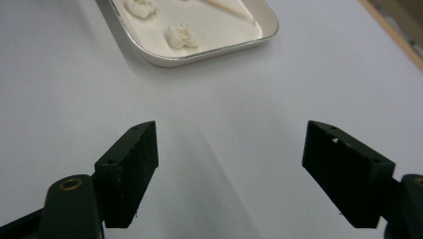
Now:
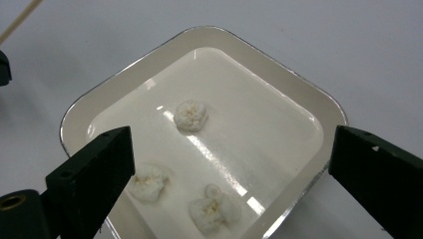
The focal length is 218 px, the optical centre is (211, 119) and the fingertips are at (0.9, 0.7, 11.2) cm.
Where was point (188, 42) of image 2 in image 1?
out of view
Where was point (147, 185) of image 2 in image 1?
[142, 4]
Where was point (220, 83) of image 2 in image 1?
out of view
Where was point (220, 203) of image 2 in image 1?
[190, 32]
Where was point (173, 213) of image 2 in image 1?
[154, 31]
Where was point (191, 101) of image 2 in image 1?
out of view
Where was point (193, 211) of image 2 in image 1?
[171, 31]
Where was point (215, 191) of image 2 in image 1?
[188, 25]
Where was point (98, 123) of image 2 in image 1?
out of view
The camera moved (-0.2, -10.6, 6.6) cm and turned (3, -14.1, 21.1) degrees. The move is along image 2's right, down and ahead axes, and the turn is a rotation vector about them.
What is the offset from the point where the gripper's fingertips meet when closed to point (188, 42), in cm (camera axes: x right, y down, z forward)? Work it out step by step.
Match in image 1: out of view, so can't triangulate
Depth by eye ≈ 19.0 cm
Right of the camera = (x - centre x) · depth / focal length = (188 - 211) · 19.0 / 218 = -2.0 cm
Down from the camera = (y - centre y) · depth / focal length = (42 - 119) · 19.0 / 218 = -6.7 cm
Offset = (right, down, depth) - fingertips = (-2.0, -6.7, 19.0) - (0.9, 0.7, 11.2) = (-2.9, -7.4, 7.8) cm
Is that point where the fingertips would close? no
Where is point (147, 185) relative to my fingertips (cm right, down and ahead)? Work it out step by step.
Match in image 1: (142, 4)
Lens distortion: small
Without the rotation = (142, 4) rotated by (-3, 14.1, -21.1) degrees = (166, 45)
Shift in y = 45 - 185 = -140 px
Pixels from centre = 45 - 119 = -74 px
Depth = (focal length · move down - pixels from centre · move ahead) / shift = (218 · (-10.6) - (-74) · 6.6) / (-140) = (-2310.8 - (-488.4)) / (-140) = -1822.4 / (-140) = 13.0 cm
Right of the camera = (x - centre x) · depth / focal length = (147 - 211) · 13.0 / 218 = -3.8 cm
Down from the camera = (y - centre y) · depth / focal length = (185 - 119) · 13.0 / 218 = 3.9 cm
Offset = (right, down, depth) - fingertips = (-3.8, 3.9, 13.0) - (0.9, 0.7, 11.2) = (-4.7, 3.2, 1.8) cm
Is that point where the fingertips would close? no
